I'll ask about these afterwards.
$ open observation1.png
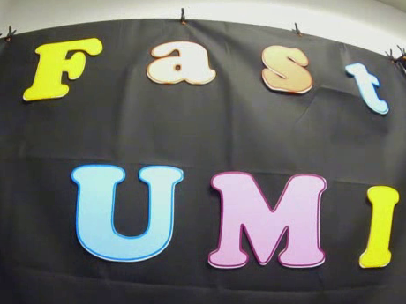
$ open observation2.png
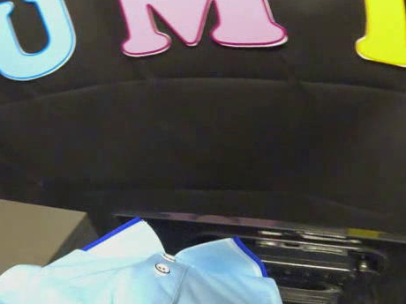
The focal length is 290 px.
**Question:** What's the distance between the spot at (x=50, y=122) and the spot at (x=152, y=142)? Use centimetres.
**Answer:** 32.2 centimetres

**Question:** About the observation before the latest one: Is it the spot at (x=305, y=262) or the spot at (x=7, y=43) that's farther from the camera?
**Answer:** The spot at (x=7, y=43)

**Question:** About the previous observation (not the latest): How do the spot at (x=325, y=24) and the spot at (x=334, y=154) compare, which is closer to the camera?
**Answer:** The spot at (x=334, y=154)

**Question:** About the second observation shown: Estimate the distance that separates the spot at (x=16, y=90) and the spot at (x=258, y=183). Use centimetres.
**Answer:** 77.0 centimetres

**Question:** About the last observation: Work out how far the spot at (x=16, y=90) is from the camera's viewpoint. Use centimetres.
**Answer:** 72.6 centimetres

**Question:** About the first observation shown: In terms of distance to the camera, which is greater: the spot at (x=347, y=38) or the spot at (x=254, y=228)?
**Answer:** The spot at (x=347, y=38)

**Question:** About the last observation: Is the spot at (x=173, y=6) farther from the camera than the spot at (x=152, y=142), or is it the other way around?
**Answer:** The spot at (x=152, y=142)

